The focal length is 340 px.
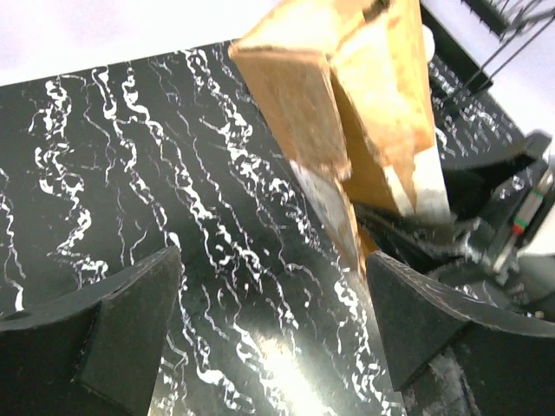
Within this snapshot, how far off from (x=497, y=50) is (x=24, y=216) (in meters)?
0.955

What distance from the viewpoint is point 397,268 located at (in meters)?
0.118

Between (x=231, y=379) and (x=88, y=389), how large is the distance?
1.294 feet

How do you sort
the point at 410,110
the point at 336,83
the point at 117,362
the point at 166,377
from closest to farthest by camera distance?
the point at 117,362 → the point at 336,83 → the point at 410,110 → the point at 166,377

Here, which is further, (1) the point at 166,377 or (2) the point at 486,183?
(1) the point at 166,377

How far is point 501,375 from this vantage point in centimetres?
6.1

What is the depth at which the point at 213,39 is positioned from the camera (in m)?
0.650

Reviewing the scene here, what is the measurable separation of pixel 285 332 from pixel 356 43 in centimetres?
40.3

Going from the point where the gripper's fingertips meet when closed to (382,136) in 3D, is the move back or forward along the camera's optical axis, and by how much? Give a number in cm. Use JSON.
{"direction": "forward", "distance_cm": 2.9}

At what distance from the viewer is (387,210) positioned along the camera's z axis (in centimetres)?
24.1

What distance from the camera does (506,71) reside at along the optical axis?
2.474 ft

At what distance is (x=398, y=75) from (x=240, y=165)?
0.413 meters

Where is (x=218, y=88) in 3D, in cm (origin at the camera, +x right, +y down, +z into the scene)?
(-10.8, -22.0, 60.7)

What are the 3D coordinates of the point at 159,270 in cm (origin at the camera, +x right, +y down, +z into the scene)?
(-4.2, 2.1, 11.9)

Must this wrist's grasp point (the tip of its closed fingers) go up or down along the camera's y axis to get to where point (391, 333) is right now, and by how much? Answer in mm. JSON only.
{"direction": "down", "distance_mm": 23}

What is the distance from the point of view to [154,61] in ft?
1.967

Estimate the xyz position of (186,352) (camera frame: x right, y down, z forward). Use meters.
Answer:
(-0.119, 0.181, 0.430)

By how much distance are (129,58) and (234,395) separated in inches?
22.38

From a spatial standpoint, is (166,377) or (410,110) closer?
(410,110)

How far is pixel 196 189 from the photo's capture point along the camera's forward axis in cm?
52.1

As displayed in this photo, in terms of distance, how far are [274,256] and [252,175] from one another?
0.138 meters

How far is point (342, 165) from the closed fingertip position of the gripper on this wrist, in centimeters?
6.4

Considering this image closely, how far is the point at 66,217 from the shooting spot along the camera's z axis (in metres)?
0.464

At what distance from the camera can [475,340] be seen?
0.224 feet

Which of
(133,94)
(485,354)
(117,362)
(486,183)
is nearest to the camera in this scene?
(485,354)

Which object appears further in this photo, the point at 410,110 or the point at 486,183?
the point at 486,183

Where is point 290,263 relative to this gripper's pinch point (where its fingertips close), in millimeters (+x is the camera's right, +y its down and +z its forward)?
(19, 60, 358)
